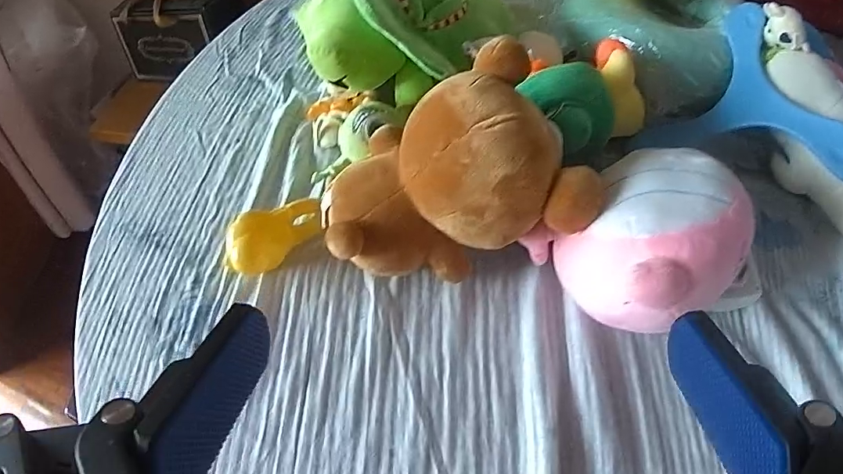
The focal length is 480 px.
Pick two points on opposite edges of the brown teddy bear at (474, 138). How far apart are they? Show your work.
True span ~ 11.6 cm
Edges: (441, 82), (529, 230)
Span in pixels = sqrt((529 - 441)**2 + (230 - 82)**2) = 172 px
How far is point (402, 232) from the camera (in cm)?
32.8
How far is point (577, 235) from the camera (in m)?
0.310
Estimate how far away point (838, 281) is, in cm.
37.3
